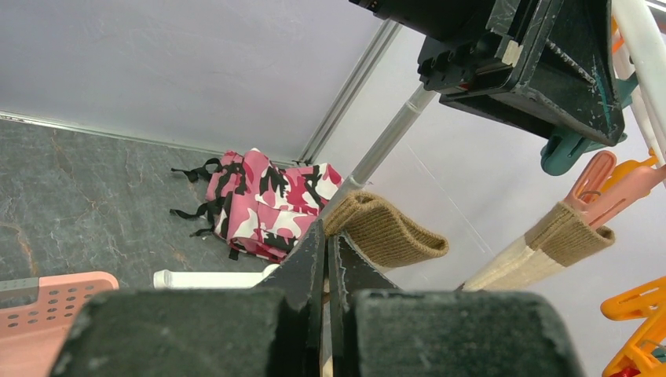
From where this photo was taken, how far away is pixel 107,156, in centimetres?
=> 58.4 centimetres.
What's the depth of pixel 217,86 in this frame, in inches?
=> 28.4 inches.
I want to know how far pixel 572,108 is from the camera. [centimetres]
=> 15.8 centimetres.
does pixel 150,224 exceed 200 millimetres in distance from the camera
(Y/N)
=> Y.
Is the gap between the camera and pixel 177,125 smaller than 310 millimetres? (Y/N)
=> N.
